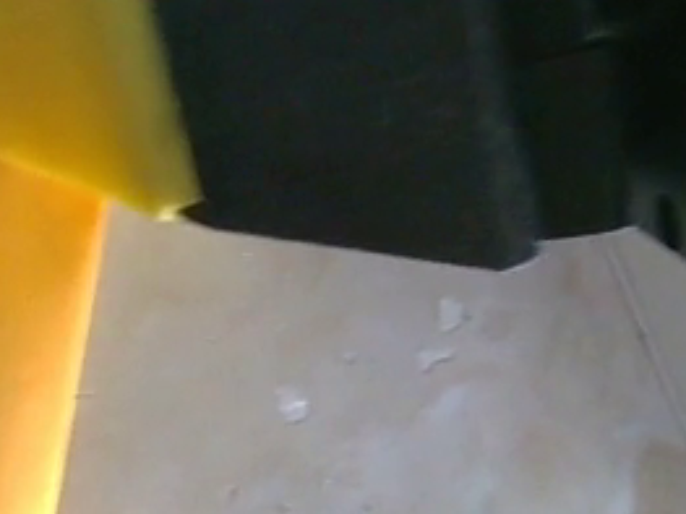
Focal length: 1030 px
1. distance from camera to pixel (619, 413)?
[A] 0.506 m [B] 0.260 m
[B]
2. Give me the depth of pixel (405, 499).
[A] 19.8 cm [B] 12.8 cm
[A]
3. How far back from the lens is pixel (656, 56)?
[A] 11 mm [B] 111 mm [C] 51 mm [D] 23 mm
[B]
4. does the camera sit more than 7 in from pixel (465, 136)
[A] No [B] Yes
[A]
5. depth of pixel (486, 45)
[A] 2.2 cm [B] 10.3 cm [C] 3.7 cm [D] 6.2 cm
[B]
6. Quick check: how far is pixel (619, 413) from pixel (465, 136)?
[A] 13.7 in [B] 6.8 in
[B]
